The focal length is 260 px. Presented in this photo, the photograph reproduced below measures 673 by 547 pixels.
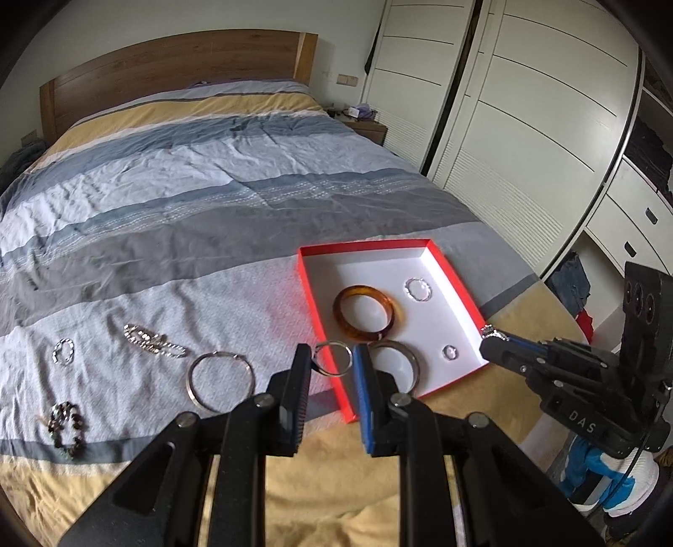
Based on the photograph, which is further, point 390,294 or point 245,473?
point 390,294

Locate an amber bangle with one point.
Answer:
(366, 312)

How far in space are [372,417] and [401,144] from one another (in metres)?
1.77

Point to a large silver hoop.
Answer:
(221, 381)

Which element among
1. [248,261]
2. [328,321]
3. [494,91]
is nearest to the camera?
[328,321]

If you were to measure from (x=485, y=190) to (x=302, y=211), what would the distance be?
1.11 m

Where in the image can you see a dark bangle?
(402,364)

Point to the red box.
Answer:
(324, 324)

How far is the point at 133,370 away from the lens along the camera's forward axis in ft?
0.66

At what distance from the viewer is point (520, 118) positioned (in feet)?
2.50

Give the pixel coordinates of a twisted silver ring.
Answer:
(417, 290)

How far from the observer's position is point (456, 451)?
0.06 metres

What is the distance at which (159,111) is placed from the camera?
77.9cm

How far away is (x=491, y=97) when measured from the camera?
844 mm

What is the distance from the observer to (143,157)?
0.53 m

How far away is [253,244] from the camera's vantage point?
35.5 cm

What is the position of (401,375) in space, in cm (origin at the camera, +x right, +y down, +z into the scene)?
(7.6, 10.2, 26.7)

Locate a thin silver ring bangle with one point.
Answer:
(333,358)

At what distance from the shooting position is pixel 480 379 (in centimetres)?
27.2

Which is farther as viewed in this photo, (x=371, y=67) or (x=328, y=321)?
(x=371, y=67)

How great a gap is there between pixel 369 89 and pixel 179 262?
77.99 inches

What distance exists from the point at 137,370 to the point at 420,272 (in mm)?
397

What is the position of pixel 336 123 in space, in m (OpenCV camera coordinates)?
(0.014, -0.695, 0.968)
